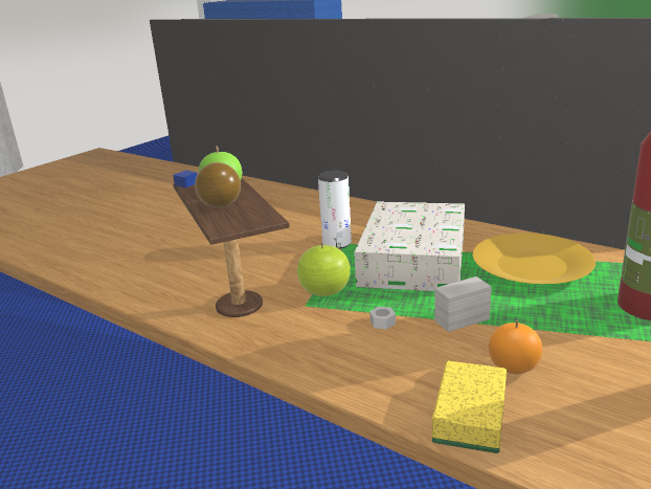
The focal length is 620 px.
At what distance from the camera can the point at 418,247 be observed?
0.96 m

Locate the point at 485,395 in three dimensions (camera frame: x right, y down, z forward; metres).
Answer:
(0.174, 0.164, 0.674)

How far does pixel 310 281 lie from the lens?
928 mm

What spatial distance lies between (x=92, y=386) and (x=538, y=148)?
6.029 feet

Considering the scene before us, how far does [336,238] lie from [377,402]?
0.43m

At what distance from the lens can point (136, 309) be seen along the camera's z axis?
965mm

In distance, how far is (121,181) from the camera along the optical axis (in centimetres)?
156.9

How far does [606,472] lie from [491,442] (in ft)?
0.36

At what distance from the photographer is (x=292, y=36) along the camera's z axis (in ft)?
5.39

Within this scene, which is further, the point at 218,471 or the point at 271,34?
the point at 218,471

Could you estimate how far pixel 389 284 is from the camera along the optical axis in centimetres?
96.9

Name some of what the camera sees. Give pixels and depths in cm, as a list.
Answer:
- block (184,178): 94.3 cm
- plate (534,258): 102.9 cm
- nut (382,317): 86.4 cm
- box (410,246): 96.3 cm

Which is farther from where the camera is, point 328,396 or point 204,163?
point 204,163

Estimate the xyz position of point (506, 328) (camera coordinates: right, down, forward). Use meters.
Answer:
(0.218, 0.101, 0.749)

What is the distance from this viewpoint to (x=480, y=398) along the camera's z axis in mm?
670

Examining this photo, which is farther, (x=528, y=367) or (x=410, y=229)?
(x=410, y=229)

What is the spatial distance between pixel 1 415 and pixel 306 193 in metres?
1.57

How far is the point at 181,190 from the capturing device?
941mm
